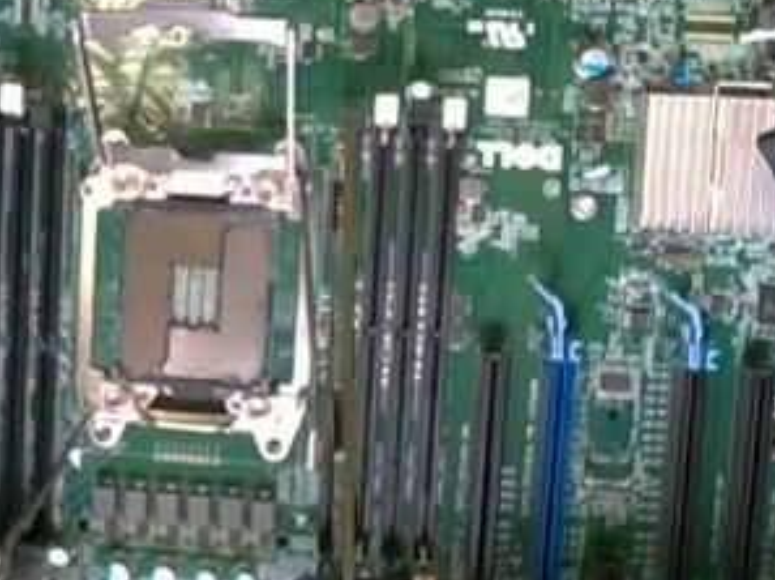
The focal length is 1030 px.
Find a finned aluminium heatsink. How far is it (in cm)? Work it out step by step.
Pixel: (708, 186)
Edge pixels: (711, 233), (718, 92)
Apparent size = √((718 − 711)² + (233 − 92)²) = 141 px
Real size ≈ 4.3 cm
Depth = focal length × real size ÷ apparent size = 1030 × 4.3 ÷ 141 = 31.4 cm
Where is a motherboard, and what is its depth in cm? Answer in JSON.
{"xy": [371, 236], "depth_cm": 32.6}
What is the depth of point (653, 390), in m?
0.33
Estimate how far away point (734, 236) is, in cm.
32.0
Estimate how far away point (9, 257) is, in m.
0.34
